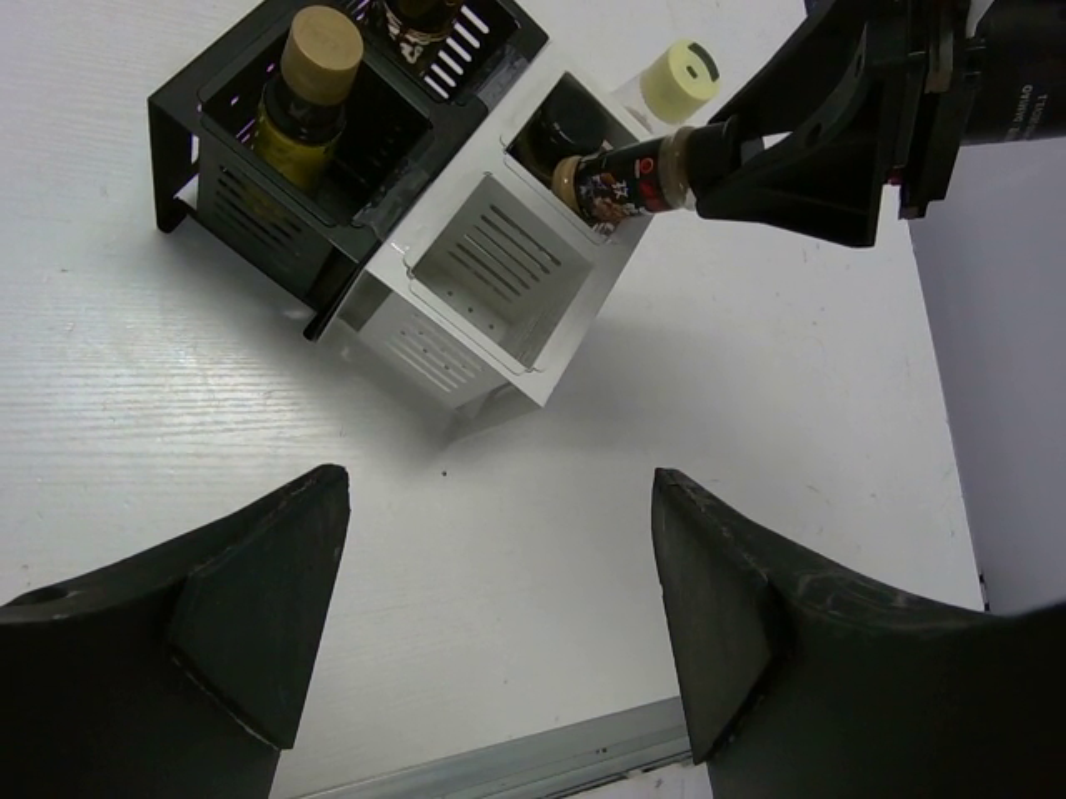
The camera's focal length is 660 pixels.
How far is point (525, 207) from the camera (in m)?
0.34
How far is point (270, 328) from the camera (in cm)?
39.6
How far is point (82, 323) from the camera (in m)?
0.35
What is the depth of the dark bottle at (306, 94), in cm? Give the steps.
Physical span ~ 3.2 cm
Edge pixels: (272, 80), (344, 110)
Span in pixels = sqrt((344 - 272)**2 + (110 - 80)**2) = 78 px
Distance = focal length * physical span / span in pixels = 660 * 3.2 / 78 = 27.1 cm
